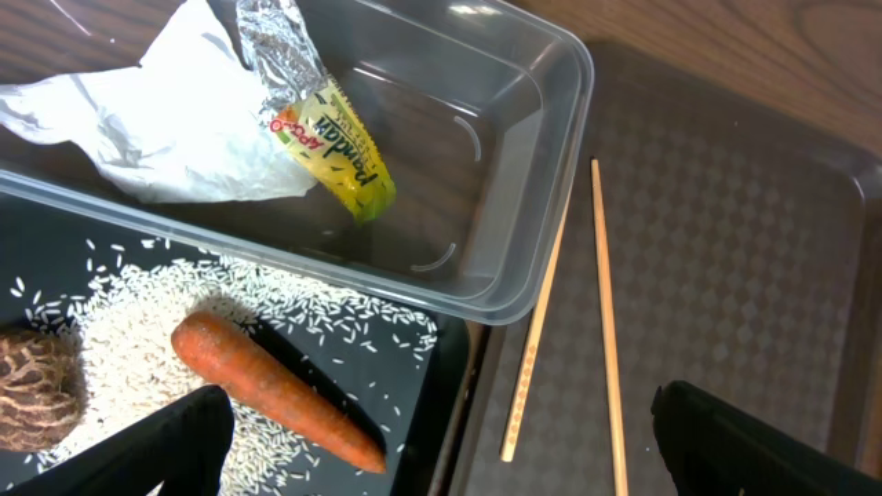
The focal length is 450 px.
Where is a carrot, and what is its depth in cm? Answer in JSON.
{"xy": [230, 363], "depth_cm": 22.1}
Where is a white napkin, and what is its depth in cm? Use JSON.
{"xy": [157, 117], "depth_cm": 23.1}
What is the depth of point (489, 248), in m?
0.234
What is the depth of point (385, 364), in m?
0.265
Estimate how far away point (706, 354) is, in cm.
31.5
